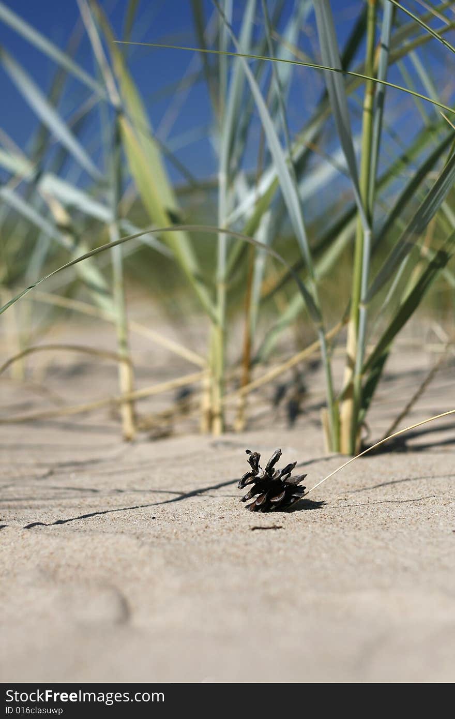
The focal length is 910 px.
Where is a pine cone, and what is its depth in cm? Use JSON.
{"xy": [271, 484], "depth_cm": 57.1}
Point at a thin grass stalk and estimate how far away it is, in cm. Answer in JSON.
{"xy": [121, 293], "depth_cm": 88.0}
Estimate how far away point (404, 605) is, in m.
0.43
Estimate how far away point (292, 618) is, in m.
0.43
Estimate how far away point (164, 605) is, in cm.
44.5
